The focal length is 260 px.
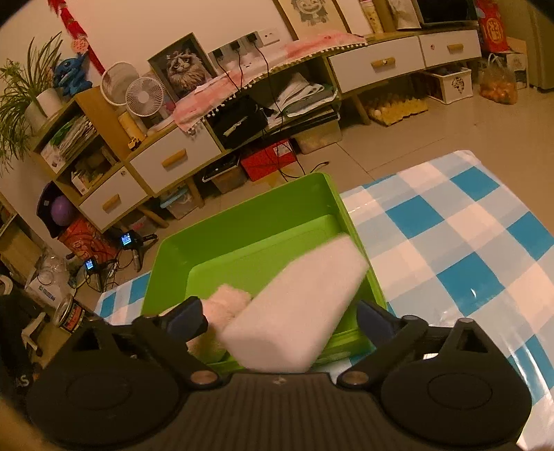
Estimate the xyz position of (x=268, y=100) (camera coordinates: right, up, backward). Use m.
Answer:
(-0.045, 0.587, -0.963)

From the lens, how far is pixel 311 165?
1012 mm

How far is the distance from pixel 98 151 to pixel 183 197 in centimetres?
51.2

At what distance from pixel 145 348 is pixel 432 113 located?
4.288 feet

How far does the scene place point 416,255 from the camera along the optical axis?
0.240 metres

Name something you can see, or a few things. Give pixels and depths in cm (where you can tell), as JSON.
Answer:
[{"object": "white sponge block", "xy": [297, 312]}, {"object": "blue checked cloth", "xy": [449, 236], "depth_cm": 23.4}]

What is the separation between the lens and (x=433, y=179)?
0.296m

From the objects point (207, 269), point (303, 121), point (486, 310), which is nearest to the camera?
point (486, 310)

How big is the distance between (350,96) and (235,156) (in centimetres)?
54.8

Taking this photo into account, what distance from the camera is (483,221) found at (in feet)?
0.728

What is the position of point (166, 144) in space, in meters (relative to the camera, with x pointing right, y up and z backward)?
(-0.452, 0.385, -0.913)

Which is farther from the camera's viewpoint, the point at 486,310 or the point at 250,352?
the point at 486,310

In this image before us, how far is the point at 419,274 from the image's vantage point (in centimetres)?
22.5

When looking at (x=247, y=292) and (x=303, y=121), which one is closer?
(x=247, y=292)

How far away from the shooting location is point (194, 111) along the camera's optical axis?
2.824ft

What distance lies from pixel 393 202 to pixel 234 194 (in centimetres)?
89.5

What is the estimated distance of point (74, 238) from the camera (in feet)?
3.585

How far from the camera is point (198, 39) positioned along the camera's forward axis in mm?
855
